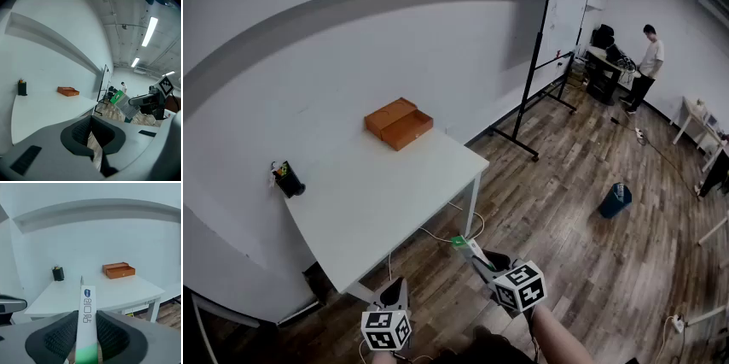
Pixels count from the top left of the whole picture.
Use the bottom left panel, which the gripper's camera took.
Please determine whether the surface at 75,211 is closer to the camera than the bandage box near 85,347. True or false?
False
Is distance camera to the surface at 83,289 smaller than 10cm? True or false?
False
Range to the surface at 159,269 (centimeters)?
115.2cm
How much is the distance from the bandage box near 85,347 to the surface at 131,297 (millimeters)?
461mm
